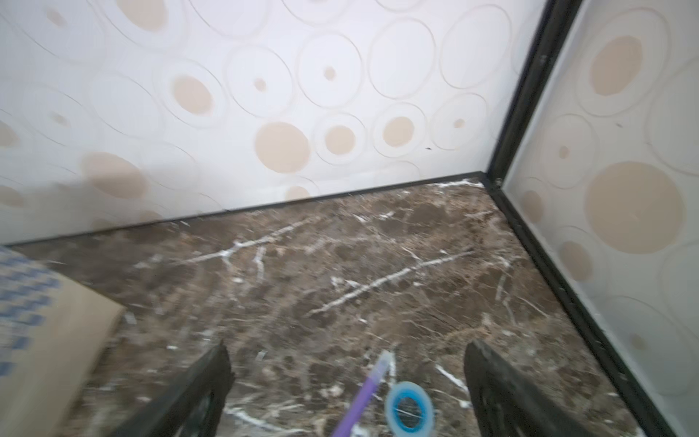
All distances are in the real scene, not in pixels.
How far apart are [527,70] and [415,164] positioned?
222 mm

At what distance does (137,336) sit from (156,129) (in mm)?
315

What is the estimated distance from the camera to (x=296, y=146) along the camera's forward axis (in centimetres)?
46.8

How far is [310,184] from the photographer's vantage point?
1.741 feet

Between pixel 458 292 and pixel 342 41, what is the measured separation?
37.7 cm

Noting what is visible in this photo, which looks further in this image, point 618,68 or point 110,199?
point 110,199

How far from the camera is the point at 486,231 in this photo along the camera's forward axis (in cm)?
40.9

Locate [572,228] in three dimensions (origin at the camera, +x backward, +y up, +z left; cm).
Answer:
(-37.5, -1.7, -34.5)

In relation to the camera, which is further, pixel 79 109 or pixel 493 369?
pixel 79 109

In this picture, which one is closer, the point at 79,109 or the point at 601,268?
the point at 601,268

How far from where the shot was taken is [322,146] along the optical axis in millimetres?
472

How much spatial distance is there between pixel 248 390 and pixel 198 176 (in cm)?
38.3

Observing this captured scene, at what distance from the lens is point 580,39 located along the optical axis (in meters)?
0.327

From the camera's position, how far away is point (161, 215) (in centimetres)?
55.6

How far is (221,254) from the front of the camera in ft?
1.466

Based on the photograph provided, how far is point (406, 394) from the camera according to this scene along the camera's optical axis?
0.271 meters

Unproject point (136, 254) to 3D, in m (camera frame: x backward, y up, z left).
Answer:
(-0.471, -0.068, 0.408)

